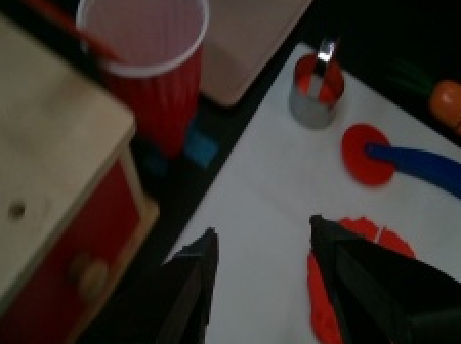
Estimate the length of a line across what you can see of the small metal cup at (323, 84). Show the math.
Physical span ≈ 4.7 cm
Endpoints: (293, 78), (343, 88)
Span in pixels = √((343 - 293)² + (88 - 78)²) = 51 px
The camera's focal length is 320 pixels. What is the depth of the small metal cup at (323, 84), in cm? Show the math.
Distance = focal length · physical span / span in pixels = 320 · 4.7 / 51 = 29.5 cm
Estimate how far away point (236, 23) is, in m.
0.357
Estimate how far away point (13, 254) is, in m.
0.156
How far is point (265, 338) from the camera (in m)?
0.241
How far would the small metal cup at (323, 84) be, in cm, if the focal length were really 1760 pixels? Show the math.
Distance = focal length · physical span / span in pixels = 1760 · 4.7 / 51 = 162.2 cm
